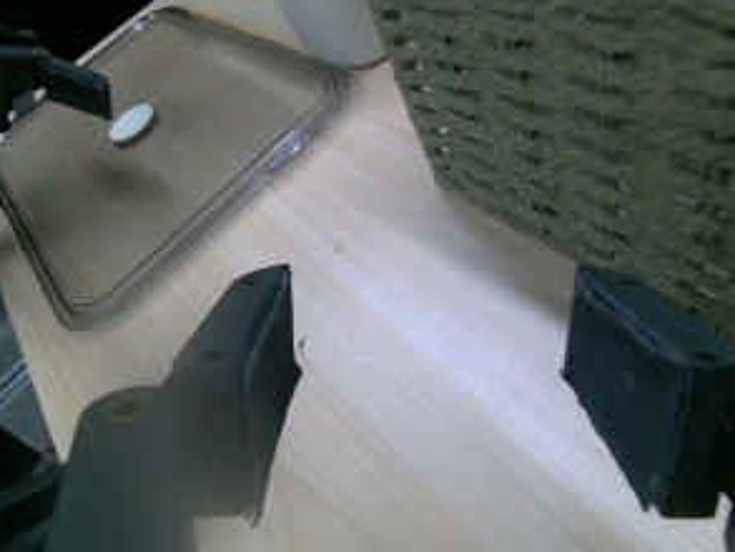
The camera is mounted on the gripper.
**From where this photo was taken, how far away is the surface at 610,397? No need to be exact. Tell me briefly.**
3 inches or so.

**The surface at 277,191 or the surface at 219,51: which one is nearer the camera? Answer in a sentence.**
I'd say the surface at 277,191.

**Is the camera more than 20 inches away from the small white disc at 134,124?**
no

